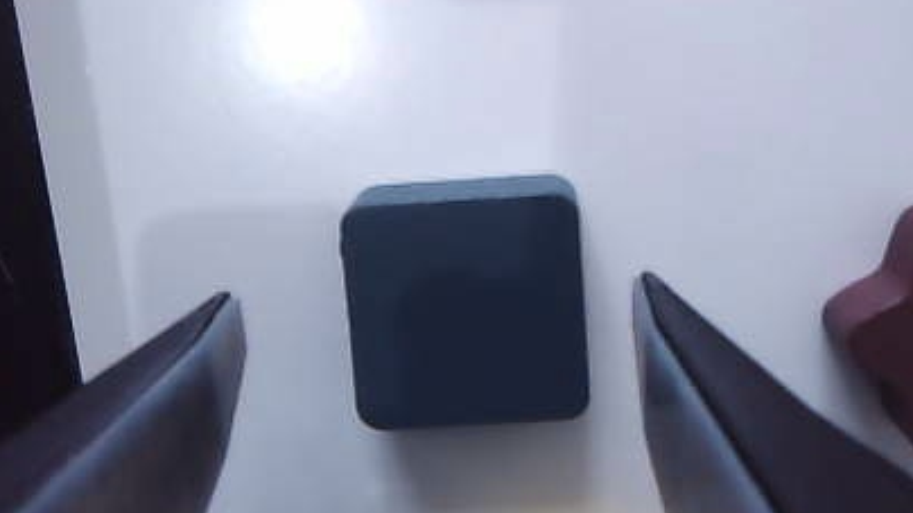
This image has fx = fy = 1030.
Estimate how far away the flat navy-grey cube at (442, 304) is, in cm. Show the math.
Real size ≈ 3.2 cm
Opposite edges: (345, 310), (584, 296)
Size in the image = √((584 − 345)² + (310 − 296)²) = 239 px
Distance = focal length × real size ÷ size in the image = 1030 × 3.2 ÷ 239 = 13.8 cm
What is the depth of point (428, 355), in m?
0.137
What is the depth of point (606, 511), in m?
0.152
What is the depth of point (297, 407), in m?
0.155
